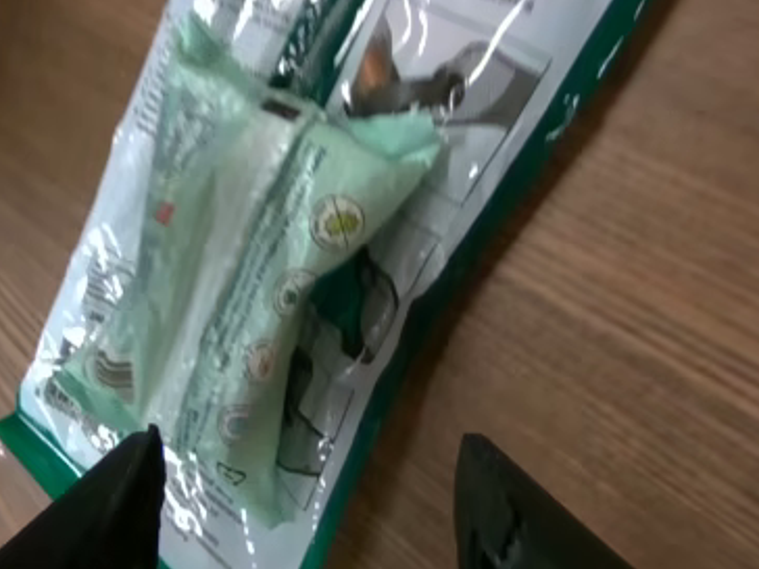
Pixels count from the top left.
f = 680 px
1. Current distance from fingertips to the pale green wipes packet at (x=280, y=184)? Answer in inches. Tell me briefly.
Around 3.0 in, I'd say.
